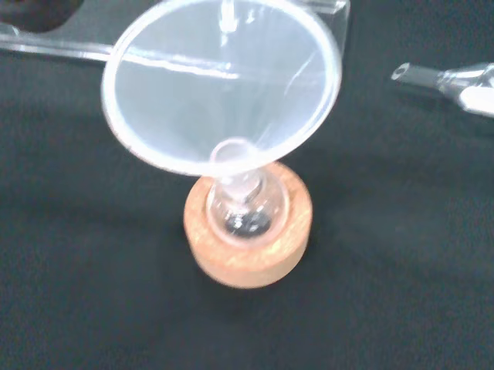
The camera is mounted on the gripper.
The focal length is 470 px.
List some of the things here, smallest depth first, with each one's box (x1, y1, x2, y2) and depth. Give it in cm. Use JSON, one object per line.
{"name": "clear glassware", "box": [206, 138, 289, 247], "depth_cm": 27.0}
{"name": "dark round object", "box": [225, 211, 272, 238], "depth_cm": 27.6}
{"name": "clear glassware", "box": [391, 63, 494, 117], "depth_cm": 35.5}
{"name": "clear plastic tray", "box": [0, 0, 350, 62], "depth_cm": 41.2}

